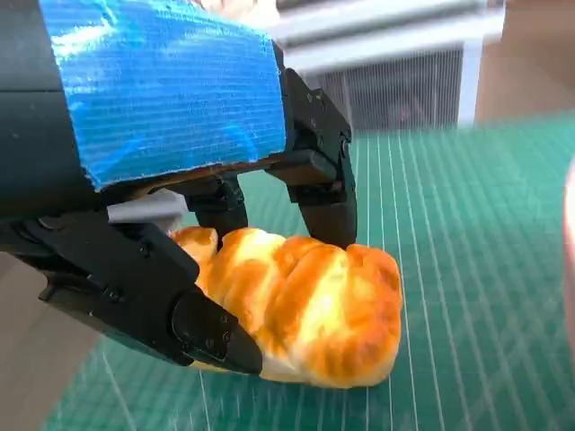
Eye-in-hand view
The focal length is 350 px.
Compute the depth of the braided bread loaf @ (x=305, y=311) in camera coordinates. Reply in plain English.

I'd say 0.124 m.

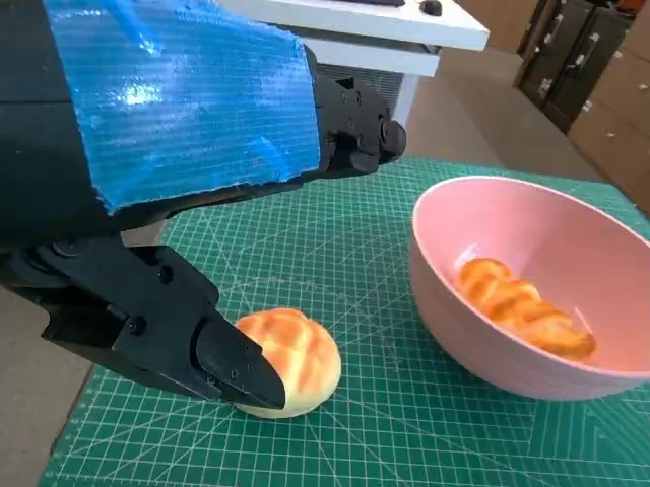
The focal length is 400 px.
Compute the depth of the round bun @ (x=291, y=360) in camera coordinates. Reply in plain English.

I'd say 0.229 m.

